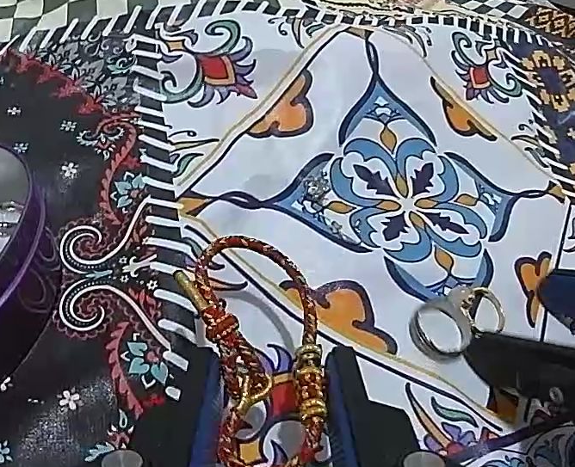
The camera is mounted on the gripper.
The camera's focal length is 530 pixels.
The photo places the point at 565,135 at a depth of 265 mm.
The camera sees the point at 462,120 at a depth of 243 mm.
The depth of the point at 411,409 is 152 mm.
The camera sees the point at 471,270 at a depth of 196 mm.
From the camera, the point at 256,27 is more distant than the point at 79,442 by 103 mm.
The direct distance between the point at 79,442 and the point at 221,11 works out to 190 mm.
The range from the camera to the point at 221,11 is 227 mm.
